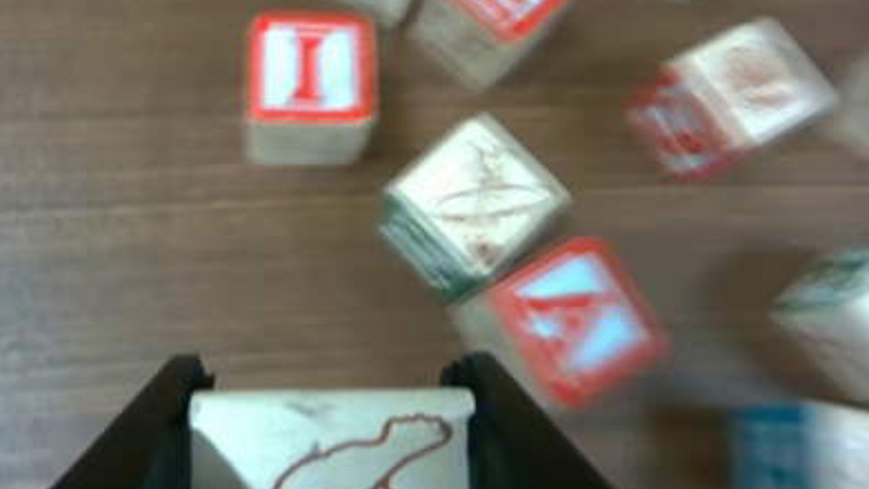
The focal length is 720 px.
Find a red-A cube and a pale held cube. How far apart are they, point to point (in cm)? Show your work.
Red-A cube: pixel (576, 321), depth ≈ 16.6 cm
Pale held cube: pixel (336, 472), depth ≈ 7.8 cm
Offset across the image ≈ 5.6 cm
Depth offset = 16.6 - 7.8 = 8.8 cm
Total distance = √(offset across the image² + depth offset²) = √(5.6² + 8.8²) = 10.4 cm
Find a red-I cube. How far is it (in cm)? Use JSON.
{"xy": [307, 90], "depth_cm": 18.2}
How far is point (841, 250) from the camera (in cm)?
21.1
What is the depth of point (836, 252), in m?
0.210
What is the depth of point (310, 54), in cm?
18.5
